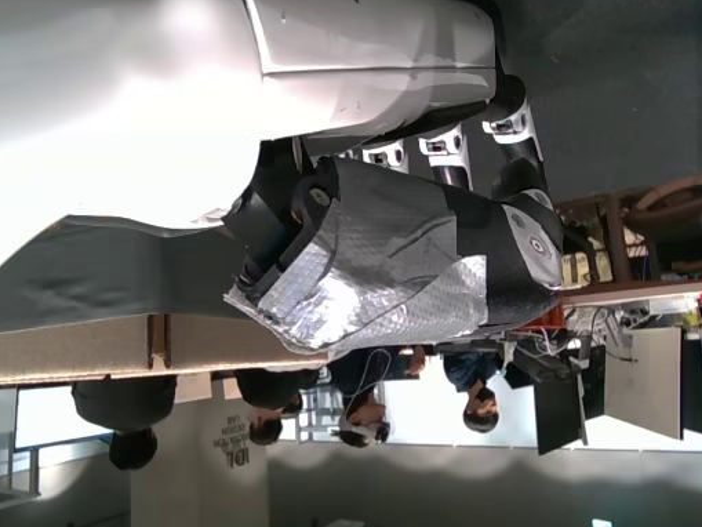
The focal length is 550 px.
Operator: Which of the point at <628, 519> and the point at <599, 106> is at the front, depth-wise?
Robot: The point at <599, 106>, it seems.
Operator: Tell me how much more distant the point at <611, 461> is than the point at <636, 313>. (in feet)
Robot: The gap is 6.9 feet.
Operator: What distance separates the point at <599, 106> from the point at <619, 298>? (in feet)
Robot: Estimated: 5.2 feet.
Operator: Based on this photo, what's the distance between the point at <636, 313> and the point at <611, 461>? (in feet)
Robot: Estimated: 8.6 feet.
Operator: The point at <619, 298> or the point at <568, 381>, farther from camera?
Robot: The farther one is the point at <568, 381>.
Operator: Using depth, how far is the point at <628, 519> from the point at <568, 381>? (in feet)
Robot: ~8.4 feet
Operator: Give the depth of the point at <613, 313> relative to the camera. (in feet)
Robot: It's about 5.9 feet away.
